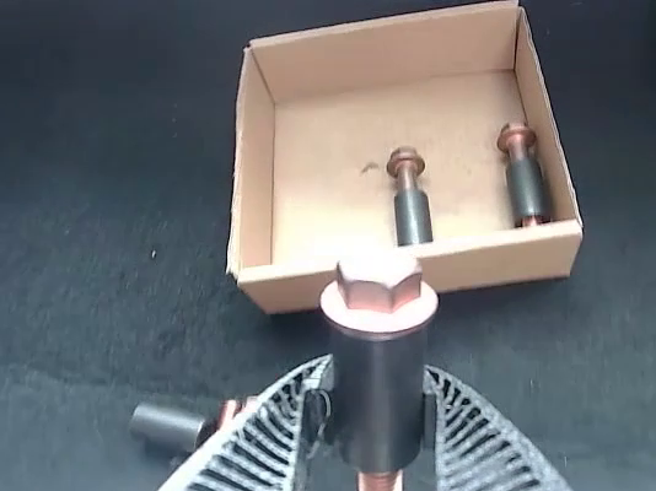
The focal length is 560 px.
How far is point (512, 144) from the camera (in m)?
0.310
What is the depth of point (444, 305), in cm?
28.6
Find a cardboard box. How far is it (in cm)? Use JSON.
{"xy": [332, 97], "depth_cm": 36.4}
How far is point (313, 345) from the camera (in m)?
0.287
